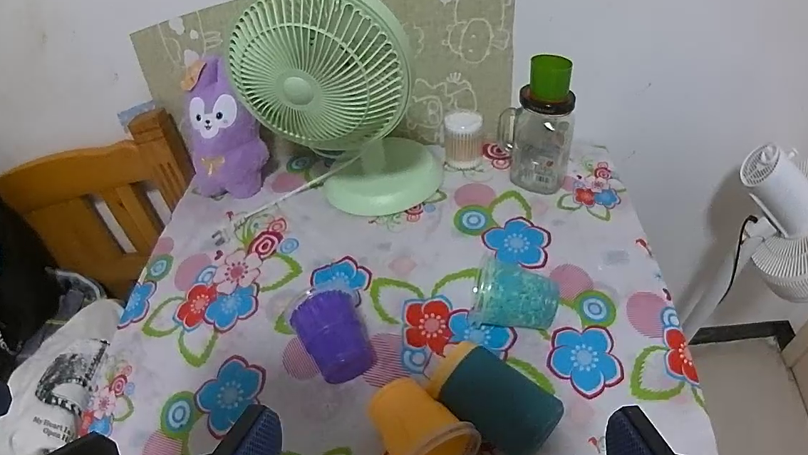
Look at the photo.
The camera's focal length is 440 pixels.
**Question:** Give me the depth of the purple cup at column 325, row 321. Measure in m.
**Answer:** 0.402 m

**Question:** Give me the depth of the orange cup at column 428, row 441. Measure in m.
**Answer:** 0.314 m

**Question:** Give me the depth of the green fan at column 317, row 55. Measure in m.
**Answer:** 0.364 m

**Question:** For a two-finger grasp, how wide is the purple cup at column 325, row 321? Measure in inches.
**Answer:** 2.4 in

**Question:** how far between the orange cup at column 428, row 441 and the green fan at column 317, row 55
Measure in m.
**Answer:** 0.357 m

